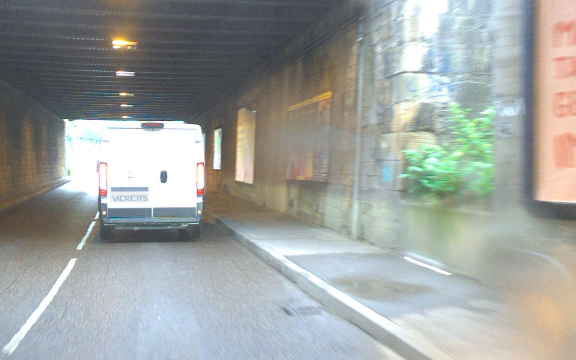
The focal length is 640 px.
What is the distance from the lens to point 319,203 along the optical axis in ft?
46.3

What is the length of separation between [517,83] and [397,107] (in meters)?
3.15

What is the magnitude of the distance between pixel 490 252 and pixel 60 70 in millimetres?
18560

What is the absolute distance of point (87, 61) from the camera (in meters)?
21.0

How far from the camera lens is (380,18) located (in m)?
11.0

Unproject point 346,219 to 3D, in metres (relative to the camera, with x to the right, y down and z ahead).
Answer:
(1.11, 0.71, 12.31)

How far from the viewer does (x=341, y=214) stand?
12707mm

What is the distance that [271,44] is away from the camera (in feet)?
59.0

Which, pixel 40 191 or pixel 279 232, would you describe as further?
pixel 40 191

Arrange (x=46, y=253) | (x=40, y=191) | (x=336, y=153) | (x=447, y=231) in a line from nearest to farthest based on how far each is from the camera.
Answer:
(x=447, y=231) < (x=46, y=253) < (x=336, y=153) < (x=40, y=191)

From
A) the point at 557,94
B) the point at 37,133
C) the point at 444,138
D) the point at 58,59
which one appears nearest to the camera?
the point at 557,94

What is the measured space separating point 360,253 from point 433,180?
1961 millimetres

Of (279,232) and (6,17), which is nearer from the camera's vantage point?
(279,232)

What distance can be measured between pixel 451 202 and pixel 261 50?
11588 millimetres

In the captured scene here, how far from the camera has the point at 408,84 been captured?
32.4 ft

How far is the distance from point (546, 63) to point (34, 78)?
22130mm

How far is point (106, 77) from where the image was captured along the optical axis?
24100 mm

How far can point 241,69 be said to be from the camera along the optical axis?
22.4 metres

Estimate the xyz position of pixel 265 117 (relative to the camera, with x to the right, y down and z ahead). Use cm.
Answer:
(-72, -187, 2017)

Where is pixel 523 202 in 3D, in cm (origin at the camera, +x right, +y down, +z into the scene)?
(257, 23, 718)

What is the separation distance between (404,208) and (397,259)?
766 mm

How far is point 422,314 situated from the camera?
6189 millimetres
